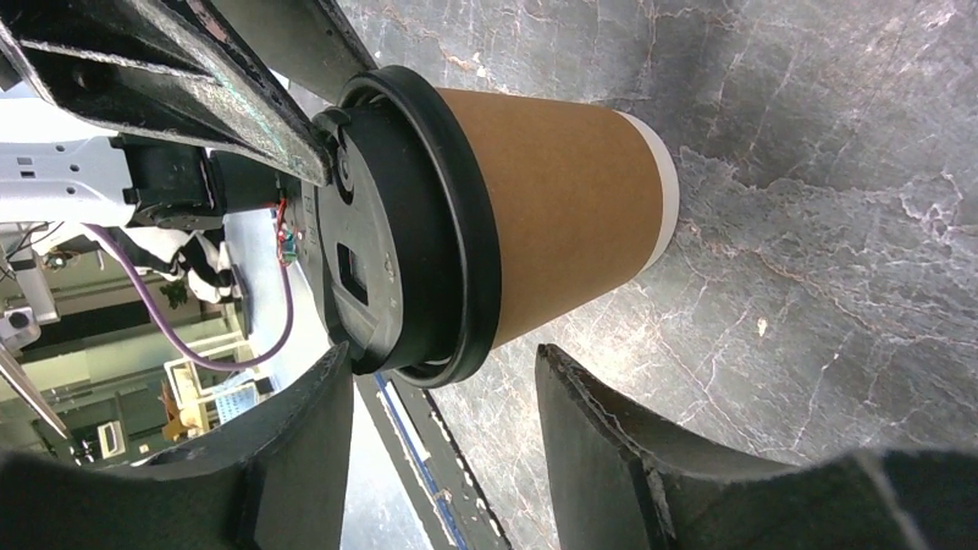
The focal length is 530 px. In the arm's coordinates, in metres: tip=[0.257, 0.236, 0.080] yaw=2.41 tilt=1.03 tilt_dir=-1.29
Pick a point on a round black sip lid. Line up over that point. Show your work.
Round black sip lid: pixel (404, 208)
Spot straight below the gripper: (452, 354)
Error right in the image ≈ 0.008 m, after correcting for the viewing angle (in raw pixels, the point is left of the landing spot)
Error up in the image ≈ 0.046 m
Image right, in the arm's axes = (cos(yaw), sin(yaw)) = (cos(2.41), sin(2.41)) = (-0.744, 0.668)
Image up, in the arm's axes = (-sin(yaw), cos(yaw)) = (-0.668, -0.744)
Move = error right × image right + error up × image up = 0.008 × (-0.744, 0.668) + 0.046 × (-0.668, -0.744) = (-0.037, -0.029) m
New position = tip + move = (0.257, 0.236) + (-0.037, -0.029) = (0.220, 0.207) m
Length of the move = √((-0.037)² + (-0.029)²) = 0.047 m
Already lined up (within 0.02 m)? 0.047 ≥ 0.02, so no
